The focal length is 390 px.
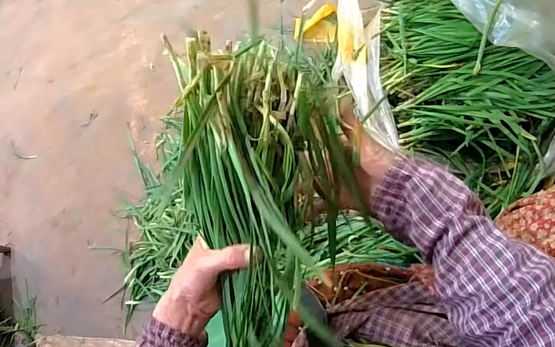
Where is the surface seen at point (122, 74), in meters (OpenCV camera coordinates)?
(-0.468, -0.295, 1.077)

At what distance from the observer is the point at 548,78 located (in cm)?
55.2

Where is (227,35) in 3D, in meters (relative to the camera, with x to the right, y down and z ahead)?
(-0.132, -0.372, 0.998)

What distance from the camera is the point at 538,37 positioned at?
0.495 m

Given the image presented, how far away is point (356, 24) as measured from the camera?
71.7 cm

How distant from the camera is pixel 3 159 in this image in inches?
44.28

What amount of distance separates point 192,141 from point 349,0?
55.7 centimetres

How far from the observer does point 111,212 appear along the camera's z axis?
3.111ft

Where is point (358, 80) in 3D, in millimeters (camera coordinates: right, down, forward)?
(152, -169, 693)

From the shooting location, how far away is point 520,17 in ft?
1.748

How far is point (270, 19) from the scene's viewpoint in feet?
3.140

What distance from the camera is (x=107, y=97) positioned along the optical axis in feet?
3.488

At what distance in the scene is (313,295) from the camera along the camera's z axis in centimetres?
52.1
